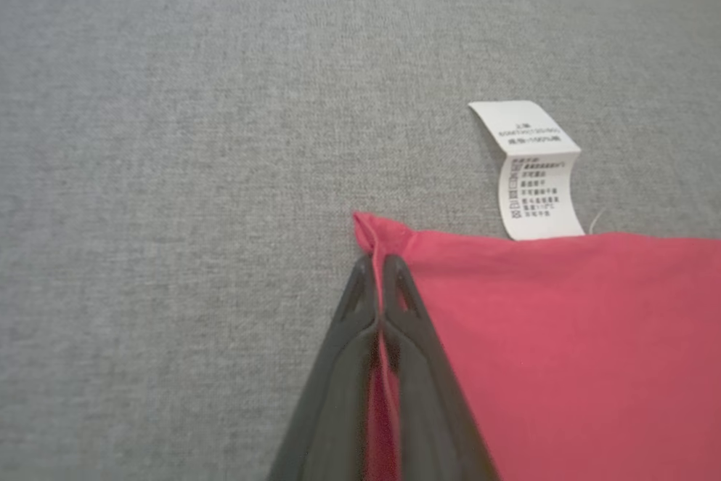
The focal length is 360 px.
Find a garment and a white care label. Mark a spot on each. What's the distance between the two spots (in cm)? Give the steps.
Garment: at (645, 349), depth ≈ 10.0 cm
White care label: at (535, 203), depth ≈ 11.5 cm
Difference across the image ≈ 5.0 cm
Depth difference = 11.5 - 10.0 = 1.5 cm
Total distance = √(difference across the image² + depth difference²) = √(5.0² + 1.5²) = 5.2 cm
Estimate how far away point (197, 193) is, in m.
0.104
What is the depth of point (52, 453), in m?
0.078
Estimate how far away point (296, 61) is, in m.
0.127
